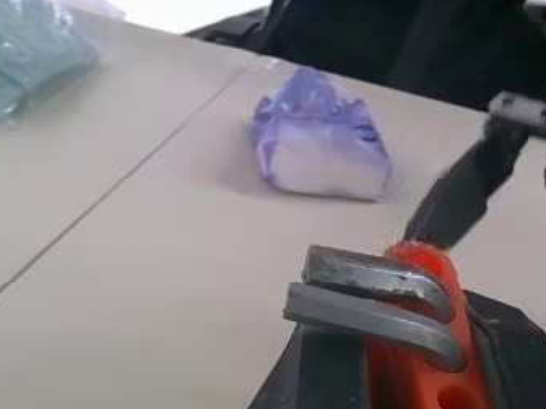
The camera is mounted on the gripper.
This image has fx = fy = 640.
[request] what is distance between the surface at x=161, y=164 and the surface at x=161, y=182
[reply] About 1.1 inches
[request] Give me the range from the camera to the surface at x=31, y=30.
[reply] About 21.6 inches
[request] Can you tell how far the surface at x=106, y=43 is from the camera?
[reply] About 27.2 inches
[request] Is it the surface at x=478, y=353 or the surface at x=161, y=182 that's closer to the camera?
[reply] The surface at x=478, y=353
